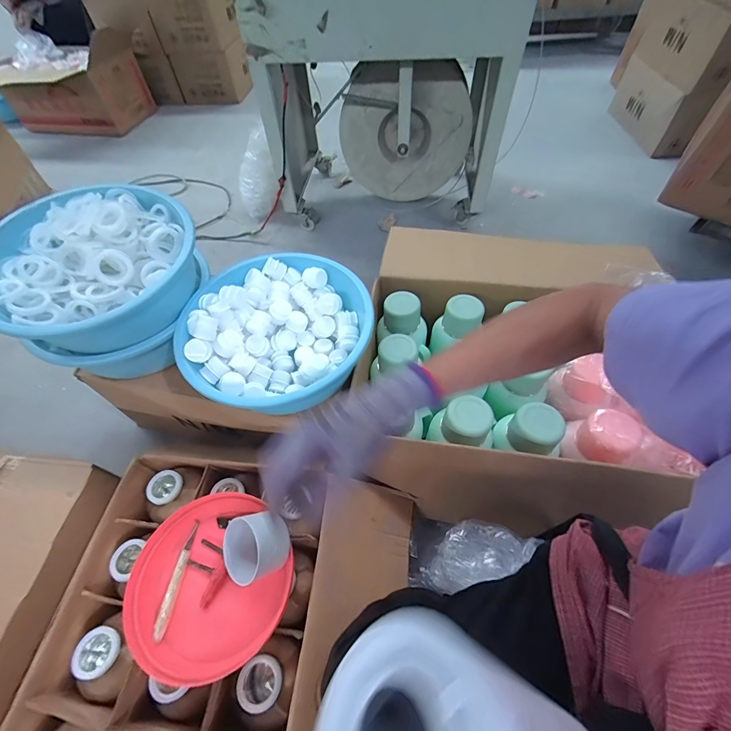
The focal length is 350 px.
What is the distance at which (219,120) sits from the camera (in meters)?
2.015

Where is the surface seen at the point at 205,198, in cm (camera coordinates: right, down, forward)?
(-74.7, -77.9, 162.2)

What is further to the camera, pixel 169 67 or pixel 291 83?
pixel 169 67

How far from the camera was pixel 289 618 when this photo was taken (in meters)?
0.543

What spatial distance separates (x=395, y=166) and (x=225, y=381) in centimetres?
114.1

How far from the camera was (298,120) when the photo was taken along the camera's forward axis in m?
1.459

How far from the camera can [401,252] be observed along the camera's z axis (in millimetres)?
938

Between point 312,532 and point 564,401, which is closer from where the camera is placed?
point 312,532

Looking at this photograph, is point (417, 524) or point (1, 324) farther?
point (417, 524)

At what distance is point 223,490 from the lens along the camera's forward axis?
1.958 ft

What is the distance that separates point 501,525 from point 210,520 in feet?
1.695

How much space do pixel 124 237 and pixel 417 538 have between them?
799 millimetres

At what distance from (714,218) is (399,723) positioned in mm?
1406

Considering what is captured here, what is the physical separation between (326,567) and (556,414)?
1.552 ft

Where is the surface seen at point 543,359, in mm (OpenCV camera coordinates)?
(167, -6, 326)

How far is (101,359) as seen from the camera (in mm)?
647

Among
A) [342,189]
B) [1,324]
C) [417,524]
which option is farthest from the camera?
[342,189]

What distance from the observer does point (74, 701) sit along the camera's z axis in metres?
0.491

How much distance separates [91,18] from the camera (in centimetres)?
184.5

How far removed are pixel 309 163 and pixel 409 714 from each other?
1.812m

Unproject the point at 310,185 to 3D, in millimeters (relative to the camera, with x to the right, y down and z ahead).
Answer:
(-258, -843, 1622)

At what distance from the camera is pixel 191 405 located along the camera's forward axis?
71.8cm

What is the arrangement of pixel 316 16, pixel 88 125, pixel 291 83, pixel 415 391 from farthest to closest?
pixel 88 125, pixel 291 83, pixel 316 16, pixel 415 391
